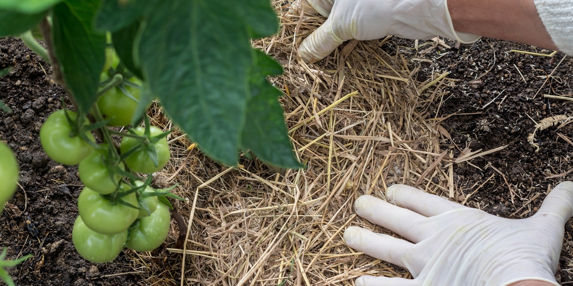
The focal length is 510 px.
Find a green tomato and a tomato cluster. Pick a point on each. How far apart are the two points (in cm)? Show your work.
Green tomato: at (106, 212), depth ~ 41.6 cm
Tomato cluster: at (108, 169), depth ~ 39.0 cm
Difference across the image ~ 3.9 cm
Depth difference = 41.6 - 39.0 = 2.6 cm
Total distance = sqrt(difference across the image**2 + depth difference**2) = sqrt(3.9**2 + 2.6**2) = 4.7 cm
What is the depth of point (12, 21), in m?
0.28
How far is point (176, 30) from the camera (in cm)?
24.6
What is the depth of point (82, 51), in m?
0.30
